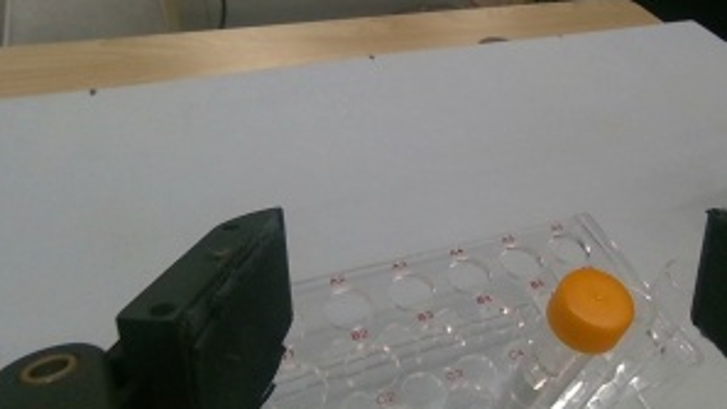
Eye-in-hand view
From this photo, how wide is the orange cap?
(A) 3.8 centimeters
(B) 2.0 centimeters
B
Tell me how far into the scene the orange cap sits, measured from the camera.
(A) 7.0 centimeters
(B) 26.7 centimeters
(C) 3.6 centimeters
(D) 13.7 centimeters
D
